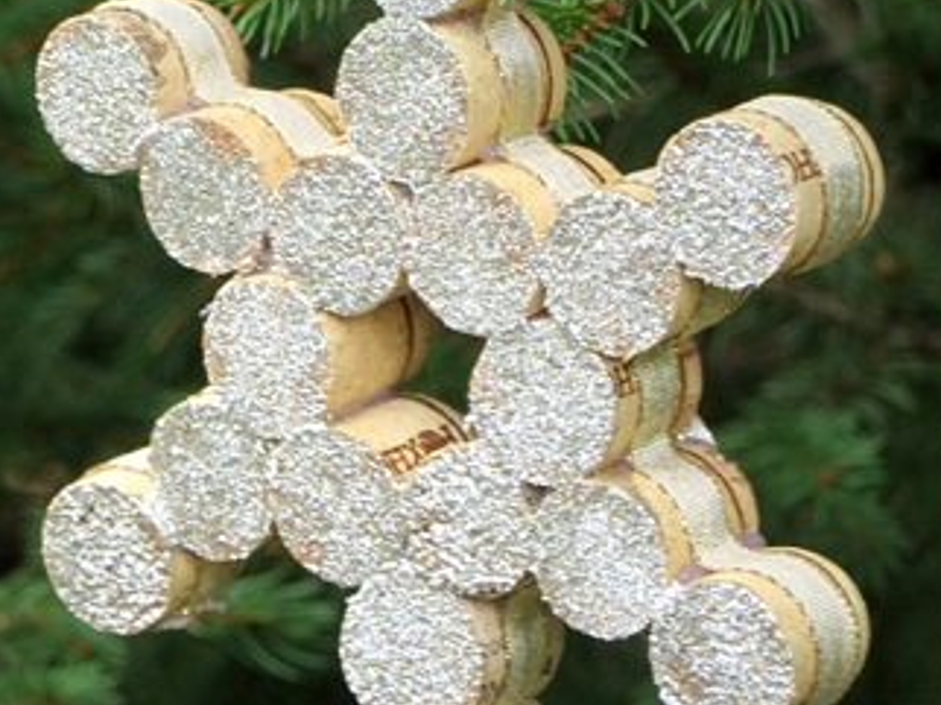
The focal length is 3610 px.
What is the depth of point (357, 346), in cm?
52.9
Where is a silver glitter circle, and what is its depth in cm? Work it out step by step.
Pixel: (726, 203)
Edges: (702, 121), (752, 285)
Span in the image = √((752 − 702)² + (285 − 121)²) = 171 px
Physical span ≈ 2.3 cm
Depth = focal length × physical span / span in the image = 3610 × 2.3 / 171 = 48.6 cm
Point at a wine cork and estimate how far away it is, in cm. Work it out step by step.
Pixel: (574, 402)
Edges: (471, 405), (699, 393)
Span in the image = √((699 − 471)² + (405 − 393)²) = 228 px
Physical span ≈ 3.2 cm
Depth = focal length × physical span / span in the image = 3610 × 3.2 / 228 = 50.7 cm
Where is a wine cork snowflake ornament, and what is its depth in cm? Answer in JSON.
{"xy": [539, 393], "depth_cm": 51.1}
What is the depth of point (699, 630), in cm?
50.4
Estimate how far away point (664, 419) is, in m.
0.521
